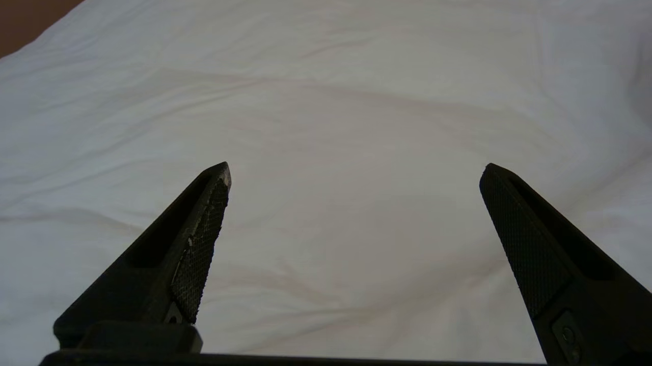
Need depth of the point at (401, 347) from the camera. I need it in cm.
Looks like 22.9 centimeters.

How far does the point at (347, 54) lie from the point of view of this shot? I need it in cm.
Maybe 49.8 centimeters.

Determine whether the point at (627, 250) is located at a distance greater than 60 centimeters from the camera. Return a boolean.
False

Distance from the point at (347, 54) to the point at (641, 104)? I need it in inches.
Roughly 14.5 inches.

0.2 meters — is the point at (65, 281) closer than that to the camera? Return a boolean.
False

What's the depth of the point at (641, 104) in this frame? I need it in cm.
38.2 centimeters.

